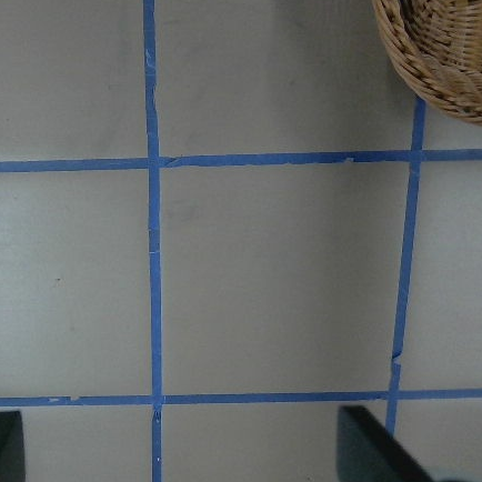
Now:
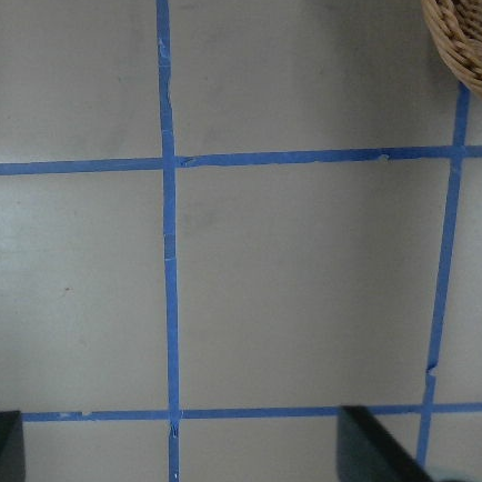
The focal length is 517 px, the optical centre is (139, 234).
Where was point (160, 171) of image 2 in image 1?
[146, 170]
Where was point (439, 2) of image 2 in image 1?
[392, 20]
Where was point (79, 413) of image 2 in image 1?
[68, 398]
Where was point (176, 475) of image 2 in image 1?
[158, 459]
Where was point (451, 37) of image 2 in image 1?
[403, 51]
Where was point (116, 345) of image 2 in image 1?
[103, 333]
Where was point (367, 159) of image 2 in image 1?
[334, 161]
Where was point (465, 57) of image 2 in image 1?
[416, 68]
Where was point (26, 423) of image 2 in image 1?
[17, 408]
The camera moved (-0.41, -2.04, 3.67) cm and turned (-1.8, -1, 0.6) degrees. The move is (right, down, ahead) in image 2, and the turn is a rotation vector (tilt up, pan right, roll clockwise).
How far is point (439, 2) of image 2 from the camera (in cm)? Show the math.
Match in image 1: (392, 20)
Lens distortion: small
Without the rotation = (392, 20) rotated by (1.8, 1, -0.6) degrees = (404, -4)
Disparity in x = 404 - 439 = -35 px
Pixels from centre = 404 - 139 = 265 px
Depth = (focal length · move right - pixels from centre · move ahead) / disparity = (517 · (-0.41) - 265 · 3.67) / (-35) = (-211.97 - 972.55) / (-35) = -1184.52 / (-35) = 33.8 cm
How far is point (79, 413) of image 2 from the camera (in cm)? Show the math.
Match in image 1: (68, 398)
Lens distortion: small
Without the rotation = (68, 398) rotated by (1.8, 1, -0.6) degrees = (79, 381)
Disparity in y = 381 - 413 = -32 px
Pixels from centre = 381 - 234 = 147 px
Depth = (focal length · move down - pixels from centre · move ahead) / disparity = (517 · (-2.04) - 147 · 3.67) / (-32) = (-1054.68 - 539.49) / (-32) = -1594.17 / (-32) = 49.8 cm
